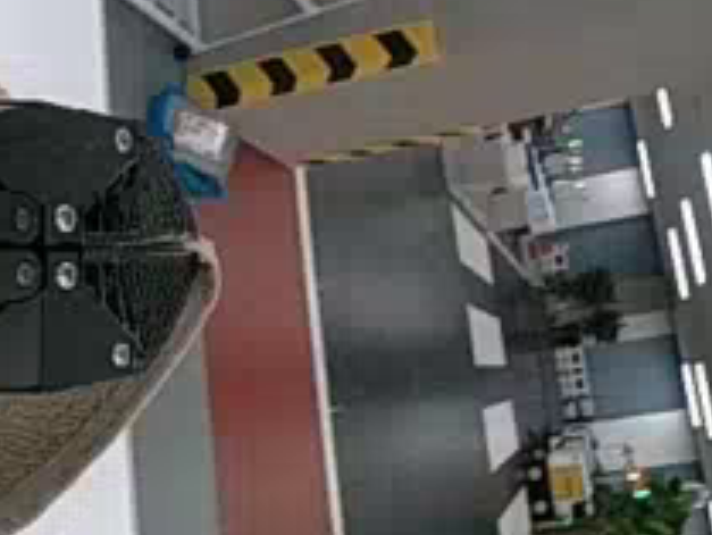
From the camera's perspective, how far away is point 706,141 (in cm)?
775.4

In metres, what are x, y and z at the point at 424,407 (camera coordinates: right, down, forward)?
(0.435, 0.866, 4.615)

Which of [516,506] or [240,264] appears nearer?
[240,264]

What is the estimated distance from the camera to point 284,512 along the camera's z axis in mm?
2550

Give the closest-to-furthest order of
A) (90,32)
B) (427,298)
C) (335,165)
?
(90,32), (335,165), (427,298)

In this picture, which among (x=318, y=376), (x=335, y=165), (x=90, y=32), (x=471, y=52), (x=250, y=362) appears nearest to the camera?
(x=90, y=32)

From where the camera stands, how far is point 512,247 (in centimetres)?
1129.8

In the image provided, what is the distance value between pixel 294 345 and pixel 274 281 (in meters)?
0.270

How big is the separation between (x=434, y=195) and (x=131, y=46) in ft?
13.961

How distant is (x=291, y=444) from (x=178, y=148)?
44.82 inches

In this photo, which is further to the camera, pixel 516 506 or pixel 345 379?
pixel 516 506

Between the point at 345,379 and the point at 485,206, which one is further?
the point at 485,206

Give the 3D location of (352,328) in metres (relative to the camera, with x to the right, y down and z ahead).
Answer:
(-0.005, 0.290, 3.564)

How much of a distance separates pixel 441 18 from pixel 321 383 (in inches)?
61.69

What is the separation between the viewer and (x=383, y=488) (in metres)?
3.564

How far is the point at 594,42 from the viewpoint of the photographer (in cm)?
216.9

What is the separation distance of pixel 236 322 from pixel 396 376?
1863 mm

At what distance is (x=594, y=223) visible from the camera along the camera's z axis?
14.620m

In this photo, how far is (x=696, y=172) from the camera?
29.975ft

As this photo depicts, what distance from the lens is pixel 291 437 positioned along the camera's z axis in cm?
268.7

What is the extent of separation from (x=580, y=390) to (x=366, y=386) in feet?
39.132

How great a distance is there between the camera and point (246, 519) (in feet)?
7.526

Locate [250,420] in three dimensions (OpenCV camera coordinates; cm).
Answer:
(-32.7, 48.7, 242.9)
